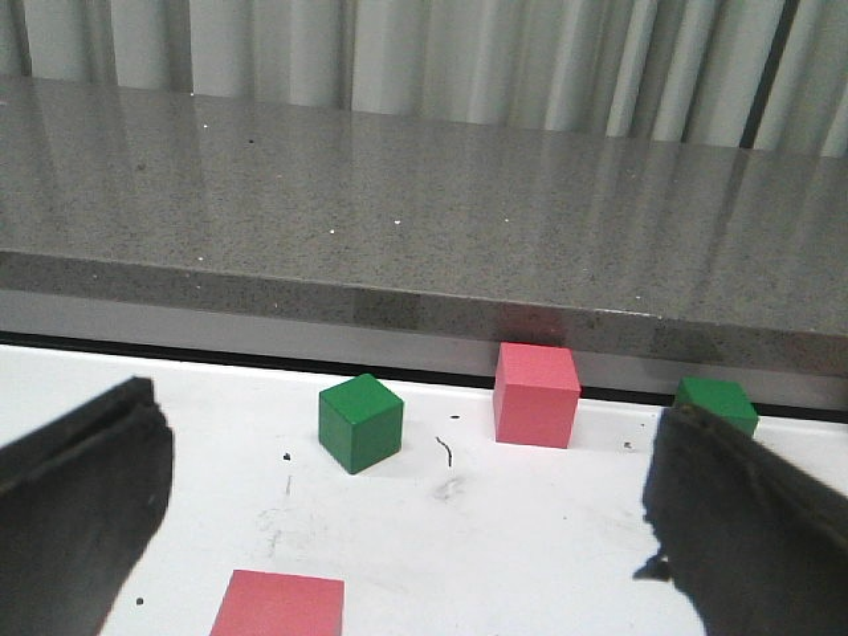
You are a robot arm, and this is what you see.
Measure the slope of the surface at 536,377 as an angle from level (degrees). 2 deg.
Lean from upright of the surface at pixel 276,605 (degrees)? 88 deg.
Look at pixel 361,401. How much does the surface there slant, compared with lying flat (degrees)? 1 deg.
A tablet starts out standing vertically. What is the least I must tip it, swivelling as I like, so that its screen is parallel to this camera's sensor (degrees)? 31 deg.
